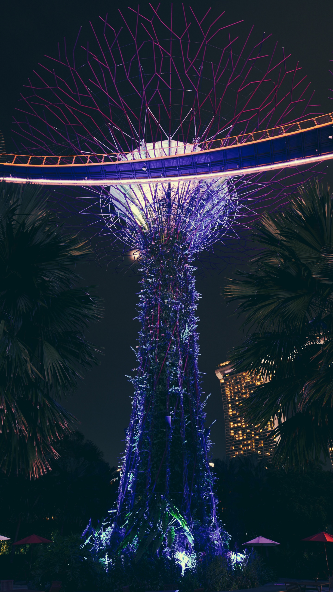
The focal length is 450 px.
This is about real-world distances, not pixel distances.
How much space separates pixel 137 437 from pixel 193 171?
10.3 metres

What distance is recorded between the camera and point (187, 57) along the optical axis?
15.3 metres

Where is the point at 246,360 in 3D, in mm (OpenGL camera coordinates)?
(1640, -1335, -9305)

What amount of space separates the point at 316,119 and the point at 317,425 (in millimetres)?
12594

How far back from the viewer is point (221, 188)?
1908 cm

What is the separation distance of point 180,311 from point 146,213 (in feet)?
15.2

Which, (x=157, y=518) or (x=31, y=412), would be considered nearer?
(x=31, y=412)

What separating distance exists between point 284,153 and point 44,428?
13775 mm

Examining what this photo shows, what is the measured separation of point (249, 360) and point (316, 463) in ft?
7.51

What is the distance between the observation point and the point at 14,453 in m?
8.39

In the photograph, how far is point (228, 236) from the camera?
2033 centimetres

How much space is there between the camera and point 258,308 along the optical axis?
934 centimetres

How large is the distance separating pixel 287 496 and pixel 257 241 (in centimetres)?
2299

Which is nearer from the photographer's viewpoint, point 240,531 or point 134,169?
point 134,169

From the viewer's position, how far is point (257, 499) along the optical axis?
1080 inches

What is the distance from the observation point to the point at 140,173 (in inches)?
727

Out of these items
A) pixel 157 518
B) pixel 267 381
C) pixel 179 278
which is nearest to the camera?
pixel 267 381

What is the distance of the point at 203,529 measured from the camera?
13867 millimetres

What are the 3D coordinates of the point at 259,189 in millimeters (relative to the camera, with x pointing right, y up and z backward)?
(3860, 4419, -18844)

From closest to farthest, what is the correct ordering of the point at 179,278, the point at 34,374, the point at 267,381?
1. the point at 34,374
2. the point at 267,381
3. the point at 179,278

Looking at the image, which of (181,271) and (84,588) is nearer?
(84,588)

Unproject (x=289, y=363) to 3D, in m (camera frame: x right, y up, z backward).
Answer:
(2.45, -1.35, -9.02)

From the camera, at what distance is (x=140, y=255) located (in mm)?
19031
